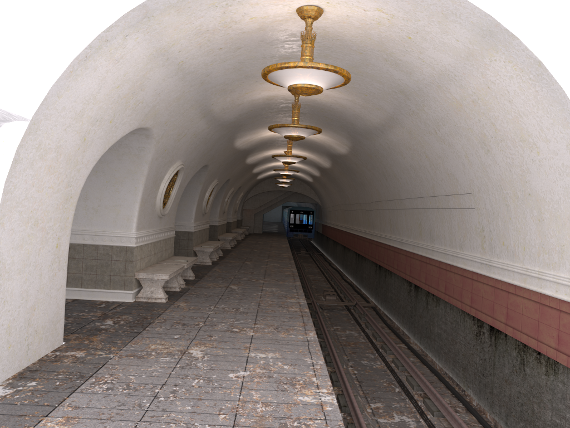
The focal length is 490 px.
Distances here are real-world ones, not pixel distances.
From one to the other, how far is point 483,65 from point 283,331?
14.3 feet

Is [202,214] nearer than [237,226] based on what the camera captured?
Yes

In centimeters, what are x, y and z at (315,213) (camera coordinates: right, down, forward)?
(250, -2, 3995)

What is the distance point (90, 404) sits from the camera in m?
4.23

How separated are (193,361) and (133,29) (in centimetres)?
354

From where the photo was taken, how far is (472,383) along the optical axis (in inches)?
306

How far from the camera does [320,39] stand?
645cm

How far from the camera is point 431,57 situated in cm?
578

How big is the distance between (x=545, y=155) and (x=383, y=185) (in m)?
7.90

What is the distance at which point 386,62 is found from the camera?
6619mm

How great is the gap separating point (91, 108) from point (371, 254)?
39.8 feet

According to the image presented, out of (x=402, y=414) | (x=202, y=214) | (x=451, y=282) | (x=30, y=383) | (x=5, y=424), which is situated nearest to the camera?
(x=5, y=424)

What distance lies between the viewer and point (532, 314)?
5886mm

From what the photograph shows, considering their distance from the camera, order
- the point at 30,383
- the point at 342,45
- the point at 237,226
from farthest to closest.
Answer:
the point at 237,226, the point at 342,45, the point at 30,383

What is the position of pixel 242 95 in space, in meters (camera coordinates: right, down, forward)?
(-0.77, -2.15, 8.98)

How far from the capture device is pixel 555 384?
552 centimetres

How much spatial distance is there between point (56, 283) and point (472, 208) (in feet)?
19.1

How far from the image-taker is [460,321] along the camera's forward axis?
8394mm

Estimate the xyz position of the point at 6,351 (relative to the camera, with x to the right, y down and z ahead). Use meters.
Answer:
(-2.64, 1.31, 4.68)

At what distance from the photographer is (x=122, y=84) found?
215 inches

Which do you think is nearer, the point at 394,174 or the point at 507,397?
the point at 507,397

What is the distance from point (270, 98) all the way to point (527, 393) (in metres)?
6.69

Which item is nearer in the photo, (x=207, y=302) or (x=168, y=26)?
(x=168, y=26)
